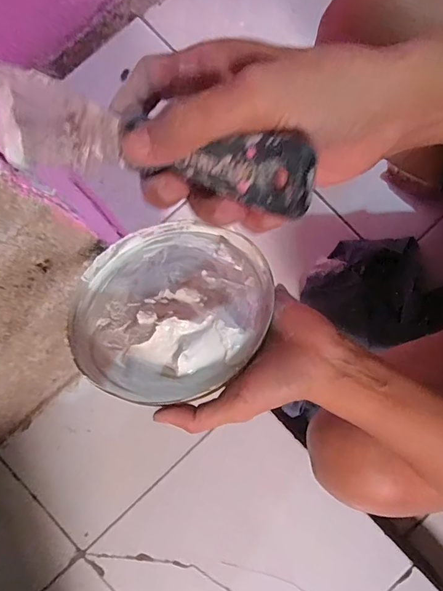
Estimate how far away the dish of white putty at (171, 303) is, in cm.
31.5
